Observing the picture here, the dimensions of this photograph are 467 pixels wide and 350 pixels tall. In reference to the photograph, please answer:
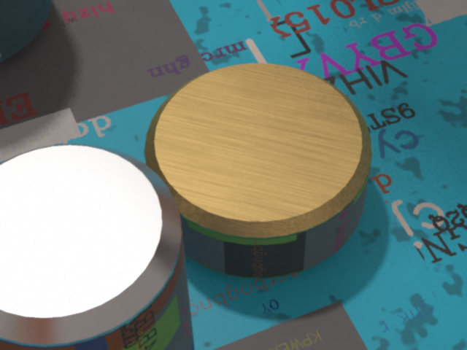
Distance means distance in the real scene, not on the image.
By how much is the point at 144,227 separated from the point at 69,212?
0.017 meters

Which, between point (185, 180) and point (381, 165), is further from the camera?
point (381, 165)

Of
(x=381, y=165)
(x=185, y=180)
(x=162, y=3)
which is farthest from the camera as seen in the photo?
(x=162, y=3)

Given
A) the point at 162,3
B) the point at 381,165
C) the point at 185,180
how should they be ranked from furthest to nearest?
1. the point at 162,3
2. the point at 381,165
3. the point at 185,180

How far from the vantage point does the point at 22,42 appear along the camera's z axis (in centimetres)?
41.6

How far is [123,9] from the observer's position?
0.442 m

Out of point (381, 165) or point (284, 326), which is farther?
point (381, 165)

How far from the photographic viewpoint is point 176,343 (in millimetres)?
219

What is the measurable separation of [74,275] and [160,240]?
19mm

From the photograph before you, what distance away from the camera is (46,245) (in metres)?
0.197

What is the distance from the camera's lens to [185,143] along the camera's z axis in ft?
1.127

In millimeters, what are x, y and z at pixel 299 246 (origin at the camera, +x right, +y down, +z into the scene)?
(23, 25, 330)

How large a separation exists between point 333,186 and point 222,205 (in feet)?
0.132

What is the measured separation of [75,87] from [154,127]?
0.247ft

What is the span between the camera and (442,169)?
14.91 inches

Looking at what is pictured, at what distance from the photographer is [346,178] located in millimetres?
332

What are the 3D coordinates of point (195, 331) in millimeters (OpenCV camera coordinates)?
(-14, 56, 335)

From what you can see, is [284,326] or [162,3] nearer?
[284,326]

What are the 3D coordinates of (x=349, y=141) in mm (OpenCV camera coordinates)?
(43, -12, 343)

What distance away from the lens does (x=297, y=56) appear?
42.0 cm

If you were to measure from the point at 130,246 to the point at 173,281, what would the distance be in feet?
0.041

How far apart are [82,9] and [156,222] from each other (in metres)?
0.263

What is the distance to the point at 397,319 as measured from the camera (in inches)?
13.24
